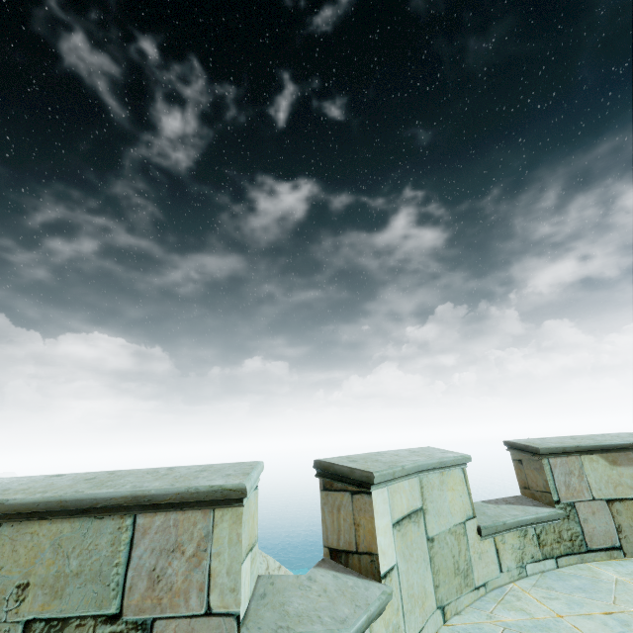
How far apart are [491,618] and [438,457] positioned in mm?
1466

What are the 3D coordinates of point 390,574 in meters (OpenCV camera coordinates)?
(0.60, 2.11, 2.60)

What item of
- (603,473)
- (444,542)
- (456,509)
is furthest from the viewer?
(603,473)

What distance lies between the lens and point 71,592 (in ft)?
6.69

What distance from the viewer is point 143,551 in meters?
2.12

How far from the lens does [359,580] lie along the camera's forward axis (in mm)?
2494

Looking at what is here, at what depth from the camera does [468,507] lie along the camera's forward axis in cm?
387

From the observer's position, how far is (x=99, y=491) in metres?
2.24

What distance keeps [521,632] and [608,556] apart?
255 centimetres

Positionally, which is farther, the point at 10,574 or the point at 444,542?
the point at 444,542

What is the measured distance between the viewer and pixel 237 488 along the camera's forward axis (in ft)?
7.15

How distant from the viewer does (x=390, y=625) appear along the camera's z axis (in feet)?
7.95

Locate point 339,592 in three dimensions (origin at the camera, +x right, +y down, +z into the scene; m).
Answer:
(0.17, 2.00, 2.29)

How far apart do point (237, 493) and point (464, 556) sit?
2979 millimetres

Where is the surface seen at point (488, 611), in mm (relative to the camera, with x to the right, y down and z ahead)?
(1743, 2999, 3215)

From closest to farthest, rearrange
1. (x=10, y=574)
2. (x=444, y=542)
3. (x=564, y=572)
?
(x=10, y=574), (x=444, y=542), (x=564, y=572)

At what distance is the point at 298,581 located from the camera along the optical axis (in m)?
2.41

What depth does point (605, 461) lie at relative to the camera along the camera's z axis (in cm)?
471

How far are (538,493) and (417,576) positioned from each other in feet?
9.59

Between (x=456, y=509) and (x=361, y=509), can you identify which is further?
(x=456, y=509)

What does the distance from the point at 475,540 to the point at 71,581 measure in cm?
397

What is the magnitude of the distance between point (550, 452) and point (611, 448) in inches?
39.2
